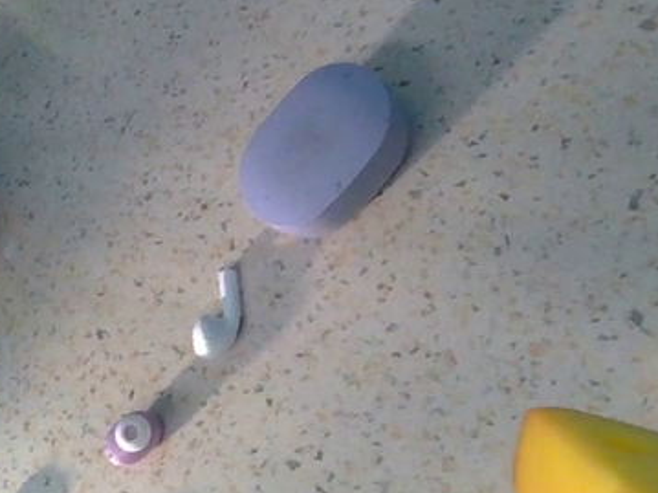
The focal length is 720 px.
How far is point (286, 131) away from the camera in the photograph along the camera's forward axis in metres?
0.229

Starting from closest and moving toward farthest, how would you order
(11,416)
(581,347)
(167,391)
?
(581,347), (167,391), (11,416)

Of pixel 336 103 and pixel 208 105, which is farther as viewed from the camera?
pixel 208 105

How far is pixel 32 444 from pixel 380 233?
168 mm

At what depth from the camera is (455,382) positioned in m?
0.219

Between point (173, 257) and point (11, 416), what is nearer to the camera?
point (173, 257)

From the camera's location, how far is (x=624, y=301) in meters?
0.204

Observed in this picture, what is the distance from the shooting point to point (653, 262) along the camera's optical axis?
203 mm

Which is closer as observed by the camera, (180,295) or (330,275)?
(330,275)

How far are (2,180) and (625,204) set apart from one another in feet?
0.877

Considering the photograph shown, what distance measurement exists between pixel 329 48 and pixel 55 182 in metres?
0.140

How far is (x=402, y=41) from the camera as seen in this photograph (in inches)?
9.78

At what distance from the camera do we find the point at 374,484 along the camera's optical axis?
223mm

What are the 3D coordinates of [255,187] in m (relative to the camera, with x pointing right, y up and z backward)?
(-0.024, 0.019, -0.232)

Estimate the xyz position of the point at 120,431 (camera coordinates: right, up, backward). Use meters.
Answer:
(-0.073, -0.064, -0.248)

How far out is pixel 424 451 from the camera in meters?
0.219

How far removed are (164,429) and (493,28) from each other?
17.9 cm

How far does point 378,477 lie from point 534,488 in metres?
0.134

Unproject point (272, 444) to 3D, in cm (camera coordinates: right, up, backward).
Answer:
(-1.9, -6.4, -24.0)

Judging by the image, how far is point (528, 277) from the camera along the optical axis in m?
0.216

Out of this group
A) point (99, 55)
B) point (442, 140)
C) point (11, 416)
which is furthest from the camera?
point (99, 55)

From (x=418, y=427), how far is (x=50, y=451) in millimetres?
152

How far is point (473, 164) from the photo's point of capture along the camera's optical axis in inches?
9.02
